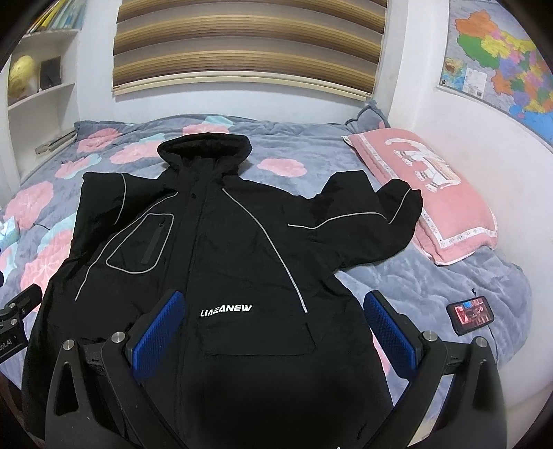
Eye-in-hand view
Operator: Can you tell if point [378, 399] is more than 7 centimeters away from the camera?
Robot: Yes.
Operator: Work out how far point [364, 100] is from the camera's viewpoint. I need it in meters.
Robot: Around 0.954 meters.
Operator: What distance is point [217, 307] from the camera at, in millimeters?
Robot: Around 281 millimeters.
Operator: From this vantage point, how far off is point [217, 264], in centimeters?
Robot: Around 34.7 centimeters.
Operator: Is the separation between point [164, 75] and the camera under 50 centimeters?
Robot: No.
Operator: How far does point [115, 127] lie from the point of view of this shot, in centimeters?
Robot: Around 85.8 centimeters.
